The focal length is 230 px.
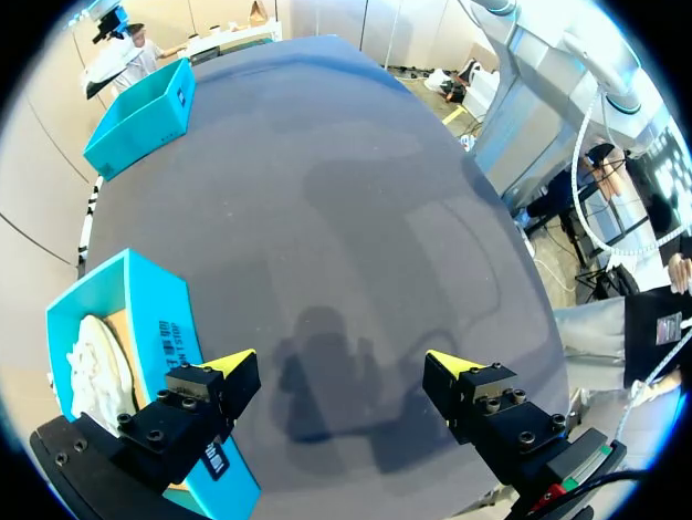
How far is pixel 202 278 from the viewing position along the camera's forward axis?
32.0cm

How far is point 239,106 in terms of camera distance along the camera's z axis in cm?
47.5

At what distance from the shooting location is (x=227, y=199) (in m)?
0.372

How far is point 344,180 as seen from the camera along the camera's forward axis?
0.403m

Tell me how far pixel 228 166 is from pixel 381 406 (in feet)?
1.643

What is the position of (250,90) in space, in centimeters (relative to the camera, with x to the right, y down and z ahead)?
(-27.6, -49.9, 50.8)

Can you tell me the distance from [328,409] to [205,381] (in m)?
0.271

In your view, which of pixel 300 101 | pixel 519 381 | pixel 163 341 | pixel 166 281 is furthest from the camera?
pixel 300 101

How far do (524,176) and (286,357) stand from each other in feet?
2.974

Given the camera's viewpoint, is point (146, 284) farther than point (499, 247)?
No

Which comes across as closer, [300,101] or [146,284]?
[146,284]

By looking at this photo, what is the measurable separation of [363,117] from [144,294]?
0.544 m

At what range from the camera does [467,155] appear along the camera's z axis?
1.541ft

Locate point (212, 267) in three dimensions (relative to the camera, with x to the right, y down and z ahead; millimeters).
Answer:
(-211, 10, 328)

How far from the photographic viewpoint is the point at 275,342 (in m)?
0.301

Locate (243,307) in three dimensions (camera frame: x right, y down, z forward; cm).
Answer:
(-14.9, 6.8, 31.3)

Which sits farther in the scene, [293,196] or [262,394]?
[293,196]

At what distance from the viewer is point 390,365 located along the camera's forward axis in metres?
0.303

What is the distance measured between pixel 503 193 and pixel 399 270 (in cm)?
72.7

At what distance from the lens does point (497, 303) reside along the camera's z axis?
1.141 feet

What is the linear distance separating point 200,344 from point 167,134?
518 millimetres

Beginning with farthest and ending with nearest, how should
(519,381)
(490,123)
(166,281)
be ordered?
(490,123), (519,381), (166,281)

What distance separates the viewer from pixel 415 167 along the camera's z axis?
432 millimetres
